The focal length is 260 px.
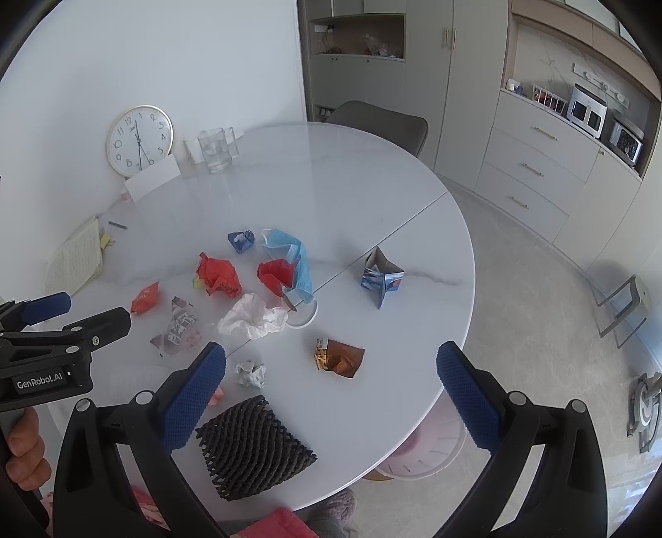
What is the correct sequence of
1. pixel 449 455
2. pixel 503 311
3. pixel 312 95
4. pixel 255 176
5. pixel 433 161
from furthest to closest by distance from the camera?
pixel 312 95 → pixel 433 161 → pixel 503 311 → pixel 255 176 → pixel 449 455

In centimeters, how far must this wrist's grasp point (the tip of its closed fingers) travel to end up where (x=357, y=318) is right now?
24.5

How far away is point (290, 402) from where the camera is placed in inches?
11.59

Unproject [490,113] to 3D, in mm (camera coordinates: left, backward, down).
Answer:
(-1152, -1280, -1135)

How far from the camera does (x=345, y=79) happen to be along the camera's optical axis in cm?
206.4

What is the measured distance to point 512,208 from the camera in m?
1.578

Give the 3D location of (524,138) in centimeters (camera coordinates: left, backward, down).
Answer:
(-134.9, -118.5, -92.4)

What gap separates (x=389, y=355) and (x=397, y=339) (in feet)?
0.089

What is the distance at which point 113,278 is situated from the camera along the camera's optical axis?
443 millimetres

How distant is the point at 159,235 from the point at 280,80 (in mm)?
837

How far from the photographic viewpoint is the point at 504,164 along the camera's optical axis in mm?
1437

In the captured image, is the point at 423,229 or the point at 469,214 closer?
the point at 423,229

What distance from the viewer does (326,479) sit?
0.229 metres

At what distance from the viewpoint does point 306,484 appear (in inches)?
8.86

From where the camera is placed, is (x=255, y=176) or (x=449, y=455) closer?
(x=449, y=455)

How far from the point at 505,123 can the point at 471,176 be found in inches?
22.28

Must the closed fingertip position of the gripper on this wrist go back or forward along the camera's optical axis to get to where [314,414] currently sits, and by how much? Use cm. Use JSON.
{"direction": "forward", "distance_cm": 15.5}

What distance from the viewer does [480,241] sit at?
1500 mm

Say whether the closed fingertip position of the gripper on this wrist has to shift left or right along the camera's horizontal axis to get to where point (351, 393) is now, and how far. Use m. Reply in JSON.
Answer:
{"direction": "right", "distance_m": 0.028}

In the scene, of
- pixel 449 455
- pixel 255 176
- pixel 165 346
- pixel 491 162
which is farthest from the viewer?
pixel 491 162

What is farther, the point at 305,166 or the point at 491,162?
the point at 491,162

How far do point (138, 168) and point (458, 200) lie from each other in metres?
2.048

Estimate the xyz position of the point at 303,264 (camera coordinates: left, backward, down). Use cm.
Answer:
(4.0, -40.7, -1.2)

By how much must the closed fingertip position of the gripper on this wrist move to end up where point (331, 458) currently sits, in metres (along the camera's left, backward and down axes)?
(-0.002, -0.117, 0.187)

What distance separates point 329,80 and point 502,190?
82.19 inches

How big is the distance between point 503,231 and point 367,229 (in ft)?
5.342

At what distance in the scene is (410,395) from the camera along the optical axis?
292 millimetres
